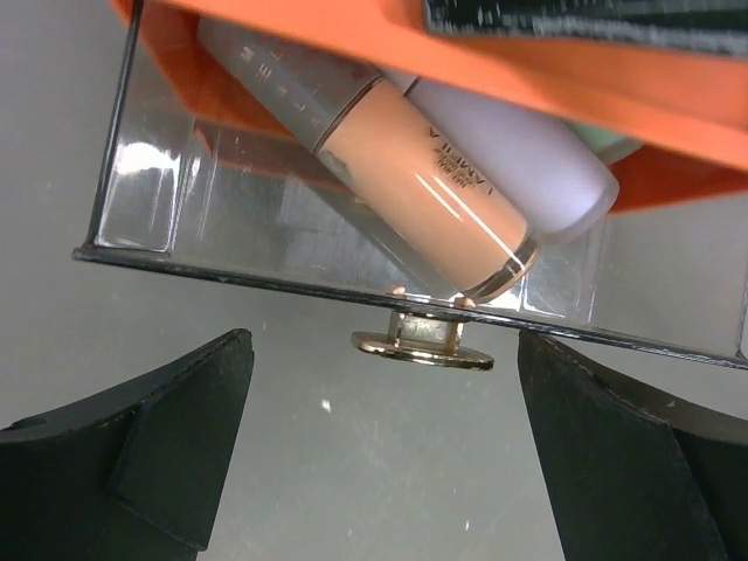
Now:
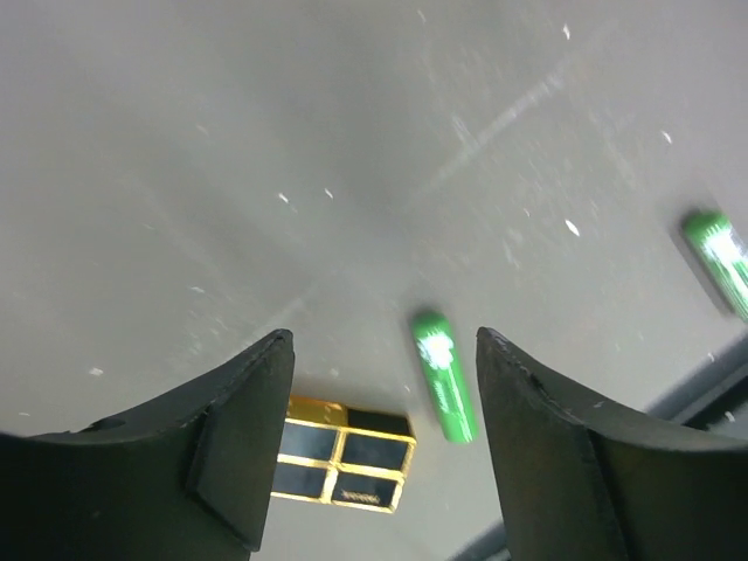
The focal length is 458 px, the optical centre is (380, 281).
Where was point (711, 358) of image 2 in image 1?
out of view
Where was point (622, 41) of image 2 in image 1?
[510, 525]
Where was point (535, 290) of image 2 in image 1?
out of view
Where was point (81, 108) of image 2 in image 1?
out of view
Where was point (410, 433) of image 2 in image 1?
out of view
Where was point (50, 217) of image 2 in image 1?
out of view
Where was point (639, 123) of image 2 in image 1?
out of view
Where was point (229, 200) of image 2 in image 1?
out of view
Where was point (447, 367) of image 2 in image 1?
out of view
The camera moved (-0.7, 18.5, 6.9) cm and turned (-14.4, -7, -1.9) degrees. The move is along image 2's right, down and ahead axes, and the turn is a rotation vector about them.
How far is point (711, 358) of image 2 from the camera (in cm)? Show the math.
In image 1: out of view, so can't triangulate
Estimated depth ~ 25.8 cm
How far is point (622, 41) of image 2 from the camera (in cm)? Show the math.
In image 1: (510, 525)
Lens distortion: small
Corrected for the turn = (510, 525) rotated by (14.4, 7, 1.9) degrees = (551, 403)
Disparity in y = 403 - 41 = 362 px
Pixels from centre = 403 - 281 = 122 px
Depth = (focal length * move down - pixels from centre * move ahead) / disparity = (458 * 18.5 - 122 * 6.9) / 362 = (8473 - 841.8) / 362 = 7631.2 / 362 = 21.1 cm
